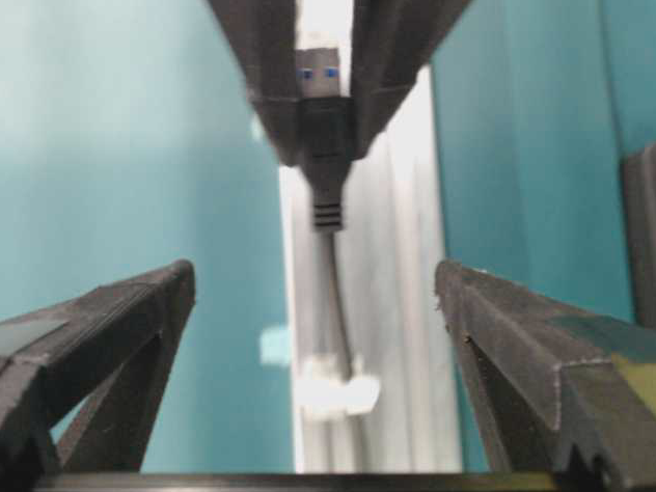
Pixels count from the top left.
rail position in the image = (386, 299)
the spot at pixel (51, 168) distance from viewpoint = 28.2 centimetres.
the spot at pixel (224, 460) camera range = 26.9 centimetres.
